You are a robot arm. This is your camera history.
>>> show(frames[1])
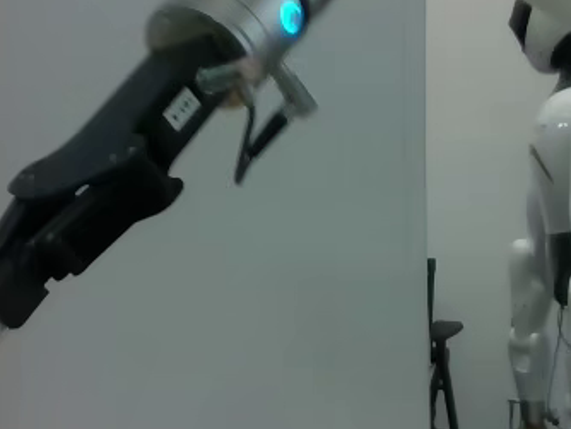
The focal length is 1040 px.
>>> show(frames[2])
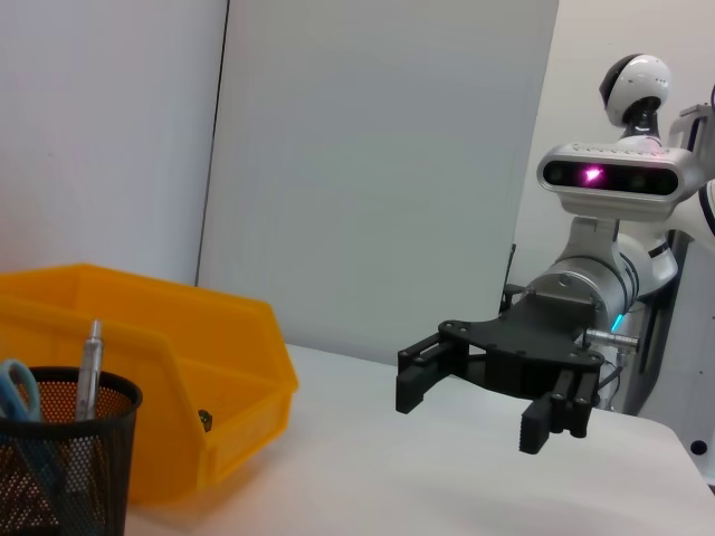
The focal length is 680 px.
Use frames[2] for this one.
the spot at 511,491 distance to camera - 0.55 metres
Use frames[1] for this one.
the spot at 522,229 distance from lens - 2.74 metres
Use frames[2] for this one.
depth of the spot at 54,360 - 0.45 metres
